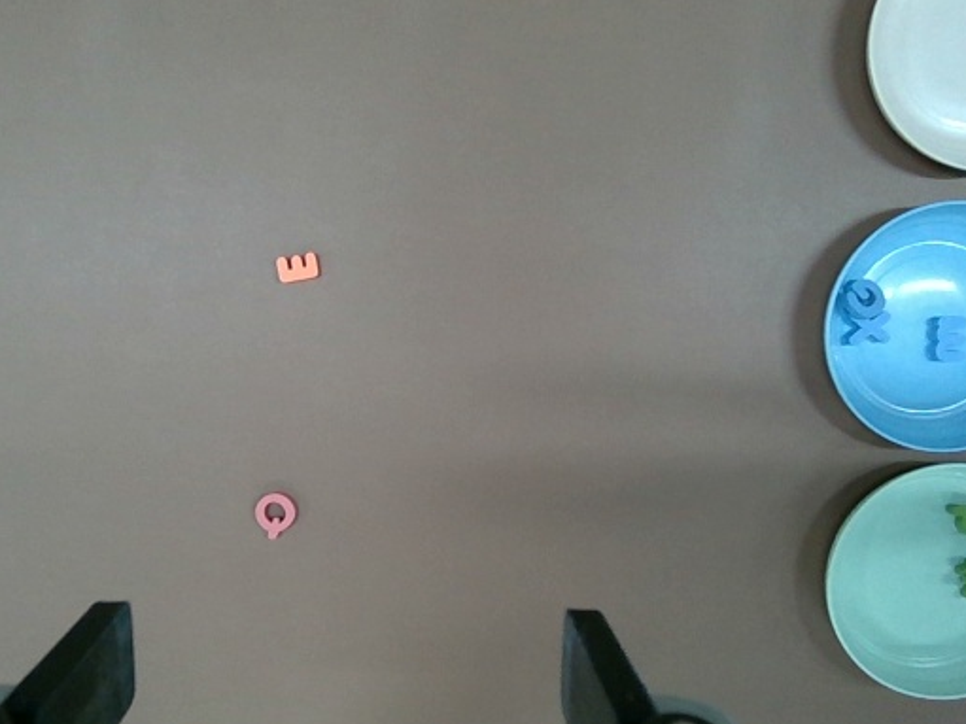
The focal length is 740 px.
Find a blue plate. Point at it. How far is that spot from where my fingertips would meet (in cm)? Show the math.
Where the fingertips would meet: pixel (349, 644), depth ≈ 16.4 cm
Blue plate: pixel (908, 335), depth ≈ 59.3 cm
Ahead = object depth - fingertip depth = 59.3 - 16.4 = 42.9 cm
Right of the fingertips ≈ 42.9 cm
Down from the fingertips ≈ -8.8 cm
Straight-line distance = √(ahead² + right² + down²) = √(42.9² + 42.9² + (-8.8)²) = 61.3 cm
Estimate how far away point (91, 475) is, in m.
0.615
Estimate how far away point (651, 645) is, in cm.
62.3
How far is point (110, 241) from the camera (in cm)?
59.7
